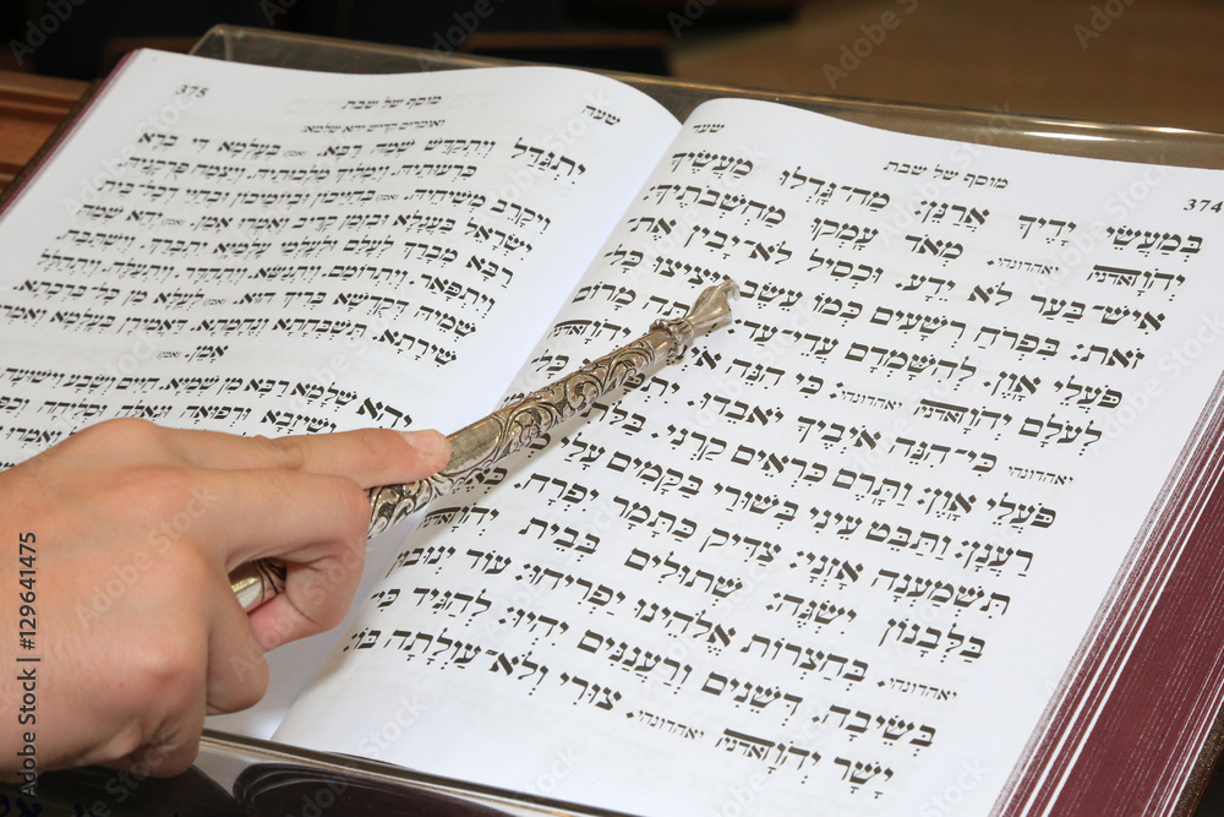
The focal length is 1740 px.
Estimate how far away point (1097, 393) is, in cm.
49.2
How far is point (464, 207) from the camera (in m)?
0.573
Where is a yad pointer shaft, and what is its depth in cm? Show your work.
Location: (517, 429)
Edge pixels: (238, 594), (737, 293)
Apparent size = √((737 - 238)² + (594 - 293)²) = 583 px
True size ≈ 16.5 cm
Depth = focal length · true size / apparent size = 1740 · 16.5 / 583 = 49.2 cm
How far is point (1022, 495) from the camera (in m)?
0.474
